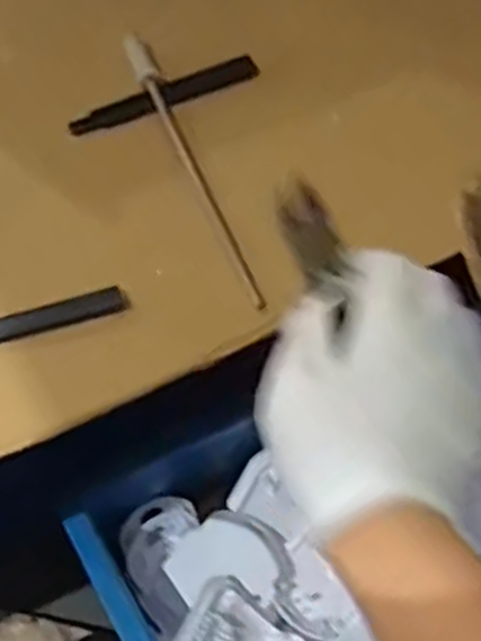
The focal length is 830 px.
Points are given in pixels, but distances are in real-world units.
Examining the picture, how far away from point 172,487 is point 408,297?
42.5cm

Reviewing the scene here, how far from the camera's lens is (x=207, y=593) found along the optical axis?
2.113 feet

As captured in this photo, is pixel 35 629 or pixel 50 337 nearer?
pixel 50 337

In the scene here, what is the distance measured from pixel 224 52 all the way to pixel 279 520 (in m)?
0.389

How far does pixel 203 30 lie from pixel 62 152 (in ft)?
0.453

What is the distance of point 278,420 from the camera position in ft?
1.174

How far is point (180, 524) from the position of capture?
717 millimetres

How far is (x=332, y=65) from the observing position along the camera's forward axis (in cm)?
62.0

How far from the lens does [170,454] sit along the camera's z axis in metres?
0.688

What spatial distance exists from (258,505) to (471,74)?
0.385 m

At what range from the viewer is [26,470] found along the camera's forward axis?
2.622 ft

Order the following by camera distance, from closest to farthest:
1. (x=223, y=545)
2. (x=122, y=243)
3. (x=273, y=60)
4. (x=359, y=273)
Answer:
(x=359, y=273), (x=122, y=243), (x=273, y=60), (x=223, y=545)

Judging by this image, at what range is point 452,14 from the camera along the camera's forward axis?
2.139 feet

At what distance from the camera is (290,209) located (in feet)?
1.139

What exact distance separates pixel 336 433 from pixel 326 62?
360 millimetres

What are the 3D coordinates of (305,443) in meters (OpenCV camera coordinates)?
(0.027, 0.052, 0.352)

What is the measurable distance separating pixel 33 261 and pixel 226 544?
0.300 m

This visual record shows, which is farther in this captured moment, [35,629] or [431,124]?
[35,629]

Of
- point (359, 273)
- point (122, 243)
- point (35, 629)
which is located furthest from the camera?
point (35, 629)

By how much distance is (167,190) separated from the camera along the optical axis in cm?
57.1

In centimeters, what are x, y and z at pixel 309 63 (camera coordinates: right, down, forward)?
(4.8, -18.3, 61.9)

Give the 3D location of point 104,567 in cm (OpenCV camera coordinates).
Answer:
(-10.5, 19.0, 62.1)

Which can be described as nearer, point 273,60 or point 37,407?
point 37,407
